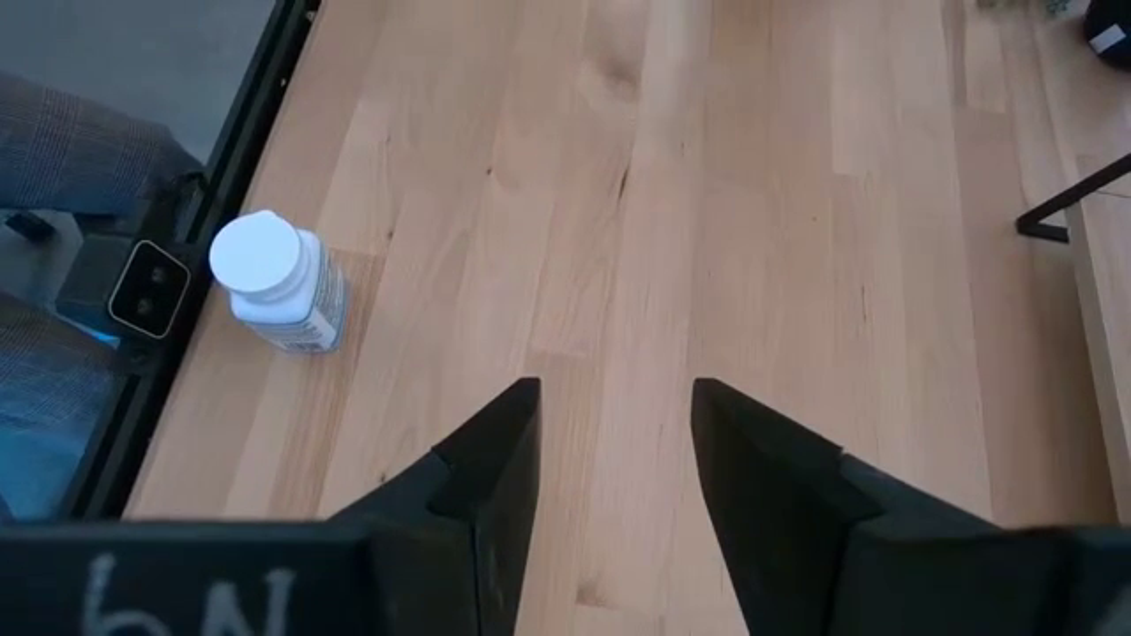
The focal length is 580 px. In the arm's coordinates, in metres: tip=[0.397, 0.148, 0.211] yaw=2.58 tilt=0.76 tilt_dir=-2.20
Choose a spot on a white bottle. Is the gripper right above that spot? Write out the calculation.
White bottle: pixel (276, 272)
Where the gripper would land: (556, 508)
Error right in the picture ≈ -0.131 m
Error up in the picture ≈ 0.091 m
Picture right, in the arm's axes = (cos(yaw), sin(yaw)) = (cos(2.58), sin(2.58)) = (-0.846, 0.533)
Picture up, in the arm's axes = (-sin(yaw), cos(yaw)) = (-0.533, -0.846)
Move = error right * picture right + error up * picture up = -0.131 * (-0.846, 0.533) + 0.091 * (-0.533, -0.846) = (0.062, -0.147) m
Goal = tip + move = (0.397, 0.148) + (0.062, -0.147) = (0.459, 0.001) m
Length of the move = sqrt(0.062^2 + (-0.147)^2) = 0.160 m
Lined up (within 0.02 m)? 0.160 >= 0.02, so no
